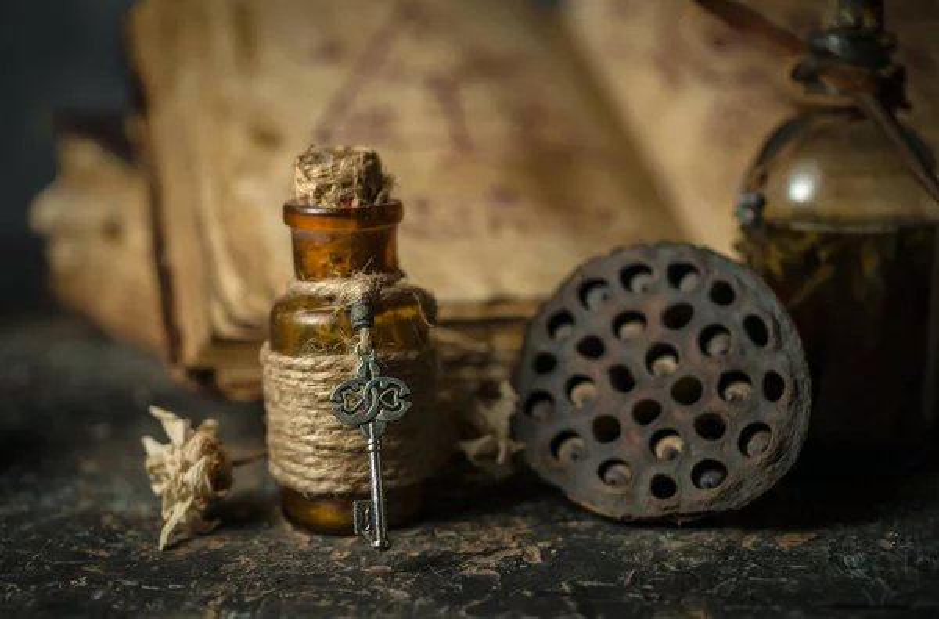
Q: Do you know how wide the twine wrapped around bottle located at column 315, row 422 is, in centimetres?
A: 4.6cm.
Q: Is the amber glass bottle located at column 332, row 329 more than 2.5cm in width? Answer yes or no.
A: Yes.
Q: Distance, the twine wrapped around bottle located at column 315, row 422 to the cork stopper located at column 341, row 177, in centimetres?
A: 5.9cm.
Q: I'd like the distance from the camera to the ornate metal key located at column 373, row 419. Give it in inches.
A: 15.2in.
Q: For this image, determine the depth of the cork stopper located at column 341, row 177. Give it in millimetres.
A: 390mm.
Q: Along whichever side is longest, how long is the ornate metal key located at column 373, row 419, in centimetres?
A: 5.7cm.
